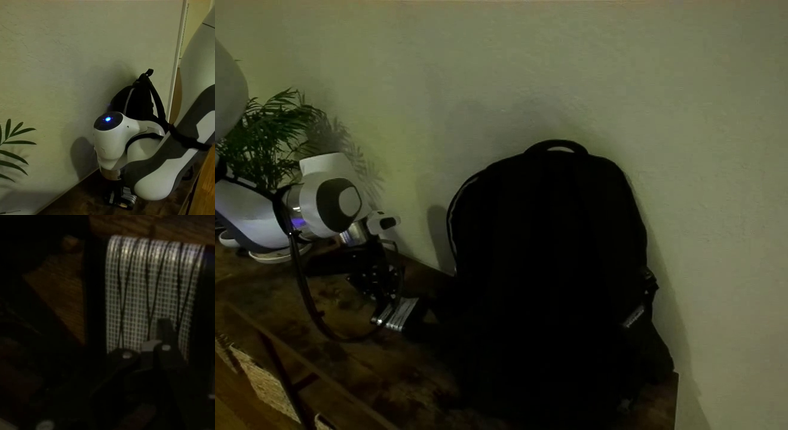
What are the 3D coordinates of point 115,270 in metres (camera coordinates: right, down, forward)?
(0.005, -0.030, 0.156)

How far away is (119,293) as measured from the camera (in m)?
0.16

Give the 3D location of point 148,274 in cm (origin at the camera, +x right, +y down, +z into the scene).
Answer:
(2.3, -2.7, 15.0)

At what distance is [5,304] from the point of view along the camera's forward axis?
238 mm

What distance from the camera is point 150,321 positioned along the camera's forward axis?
0.519ft

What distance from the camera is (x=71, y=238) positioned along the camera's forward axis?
0.647 feet

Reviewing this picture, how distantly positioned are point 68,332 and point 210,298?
0.402 feet

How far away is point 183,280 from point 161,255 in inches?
0.73

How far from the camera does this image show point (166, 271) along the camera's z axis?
0.15 metres

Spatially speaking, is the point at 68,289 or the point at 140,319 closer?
the point at 140,319

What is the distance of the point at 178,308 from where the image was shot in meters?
0.15

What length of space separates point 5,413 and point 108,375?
8.55 inches

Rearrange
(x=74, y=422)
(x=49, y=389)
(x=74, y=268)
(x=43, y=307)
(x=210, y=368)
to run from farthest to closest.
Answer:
(x=49, y=389)
(x=43, y=307)
(x=74, y=268)
(x=210, y=368)
(x=74, y=422)

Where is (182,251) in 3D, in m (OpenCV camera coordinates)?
(0.040, -0.039, 0.142)

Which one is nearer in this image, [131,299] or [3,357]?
[131,299]

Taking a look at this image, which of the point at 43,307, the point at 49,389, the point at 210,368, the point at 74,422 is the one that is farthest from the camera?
the point at 49,389

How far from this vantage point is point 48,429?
8.3 centimetres

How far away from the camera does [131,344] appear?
168 mm

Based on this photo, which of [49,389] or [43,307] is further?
[49,389]

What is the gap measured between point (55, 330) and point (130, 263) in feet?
0.33

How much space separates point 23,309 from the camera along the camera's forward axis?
9.15 inches

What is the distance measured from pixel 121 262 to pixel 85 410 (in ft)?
0.29
